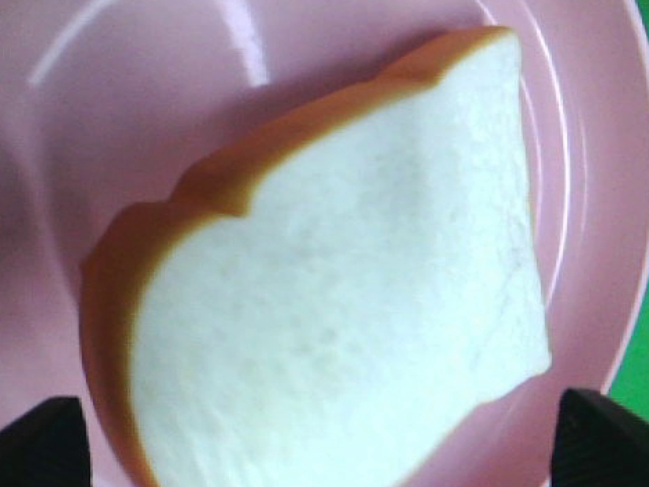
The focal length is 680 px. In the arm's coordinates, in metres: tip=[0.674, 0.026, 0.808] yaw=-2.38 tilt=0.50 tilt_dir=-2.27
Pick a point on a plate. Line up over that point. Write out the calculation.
Plate: pixel (63, 86)
Spot straight below the gripper: (257, 378)
Gap right in the image ~ -0.028 m
Gap up in the image ~ 0.057 m
Image right, in the arm's axes = (cos(yaw), sin(yaw)) = (cos(-2.38), sin(-2.38)) = (-0.724, -0.690)
Image up, in the arm's axes = (-sin(yaw), cos(yaw)) = (0.690, -0.724)
Move = gap right * image right + gap up * image up = -0.028 * (-0.724, -0.690) + 0.057 * (0.690, -0.724) = (0.060, -0.022) m
Target = tip + move = (0.674, 0.026) + (0.060, -0.022) = (0.734, 0.004) m
Distance to move = sqrt(0.060**2 + (-0.022)**2) = 0.064 m
Lined up before moving (within 0.02 m)? 0.064 >= 0.02, so no
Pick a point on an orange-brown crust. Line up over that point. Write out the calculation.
Orange-brown crust: pixel (217, 188)
Spot straight below the gripper: (257, 378)
Gap right in the image ~ -0.004 m
Gap up in the image ~ 0.039 m
Image right, in the arm's axes = (cos(yaw), sin(yaw)) = (cos(-2.38), sin(-2.38)) = (-0.724, -0.690)
Image up, in the arm's axes = (-sin(yaw), cos(yaw)) = (0.690, -0.724)
Move = gap right * image right + gap up * image up = -0.004 * (-0.724, -0.690) + 0.039 * (0.690, -0.724) = (0.030, -0.025) m
Target = tip + move = (0.674, 0.026) + (0.030, -0.025) = (0.704, 0.001) m
Distance to move = sqrt(0.030**2 + (-0.025)**2) = 0.039 m
Lined up before moving (within 0.02 m)? 0.039 >= 0.02, so no
